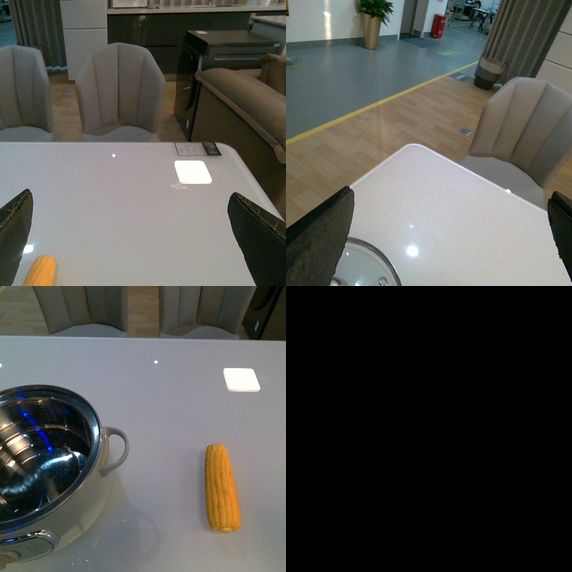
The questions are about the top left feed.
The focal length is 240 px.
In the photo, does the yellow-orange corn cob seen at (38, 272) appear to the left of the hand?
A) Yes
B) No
A)
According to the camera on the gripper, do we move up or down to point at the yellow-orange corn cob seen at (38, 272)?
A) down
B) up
A)
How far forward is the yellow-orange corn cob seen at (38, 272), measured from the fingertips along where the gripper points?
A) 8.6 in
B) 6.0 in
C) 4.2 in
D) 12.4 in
B)
